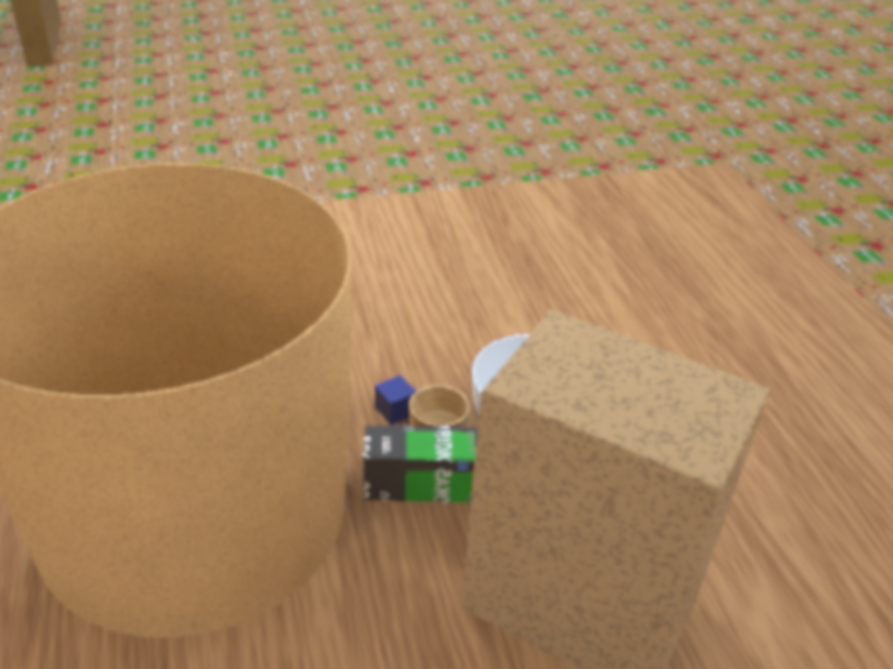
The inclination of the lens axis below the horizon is 38 deg.
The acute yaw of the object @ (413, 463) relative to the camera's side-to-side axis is 1 deg.
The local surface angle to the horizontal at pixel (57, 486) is 88 deg.
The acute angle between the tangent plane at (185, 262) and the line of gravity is 2 deg.
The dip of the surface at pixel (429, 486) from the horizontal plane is 90 deg.
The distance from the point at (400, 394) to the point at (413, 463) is 96 mm.
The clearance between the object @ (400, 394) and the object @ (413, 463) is 48 mm.
